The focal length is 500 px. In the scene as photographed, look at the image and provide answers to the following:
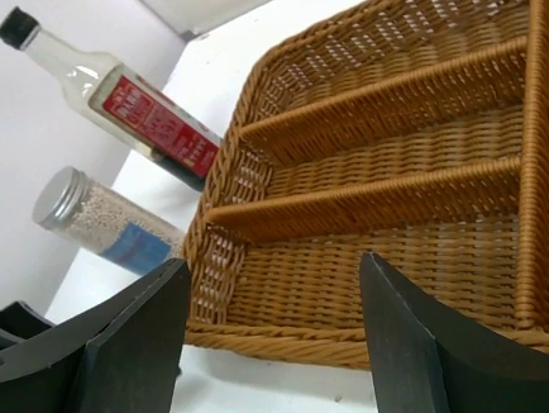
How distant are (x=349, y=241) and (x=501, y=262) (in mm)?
113

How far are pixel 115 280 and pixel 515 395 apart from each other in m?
0.608

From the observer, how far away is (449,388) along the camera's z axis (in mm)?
65

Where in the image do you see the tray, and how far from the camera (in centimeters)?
(415,199), 29.7 centimeters

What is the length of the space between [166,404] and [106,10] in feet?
2.810

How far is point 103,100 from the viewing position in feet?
1.504

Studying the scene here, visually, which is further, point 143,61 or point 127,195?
point 143,61

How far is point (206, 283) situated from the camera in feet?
1.336

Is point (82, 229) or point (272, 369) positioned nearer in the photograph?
point (272, 369)

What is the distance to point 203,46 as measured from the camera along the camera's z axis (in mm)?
808

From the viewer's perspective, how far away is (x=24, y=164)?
0.749 m

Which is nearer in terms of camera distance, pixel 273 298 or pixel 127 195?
pixel 273 298

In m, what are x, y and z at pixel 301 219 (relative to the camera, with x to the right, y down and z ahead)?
(0.020, 0.010, 0.364)

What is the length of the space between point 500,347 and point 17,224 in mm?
781

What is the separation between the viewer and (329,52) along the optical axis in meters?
0.456

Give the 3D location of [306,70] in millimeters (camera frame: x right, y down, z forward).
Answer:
(32, -132, 482)

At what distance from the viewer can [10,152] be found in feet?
2.419

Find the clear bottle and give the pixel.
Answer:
(125,103)

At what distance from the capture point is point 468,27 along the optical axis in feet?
1.266
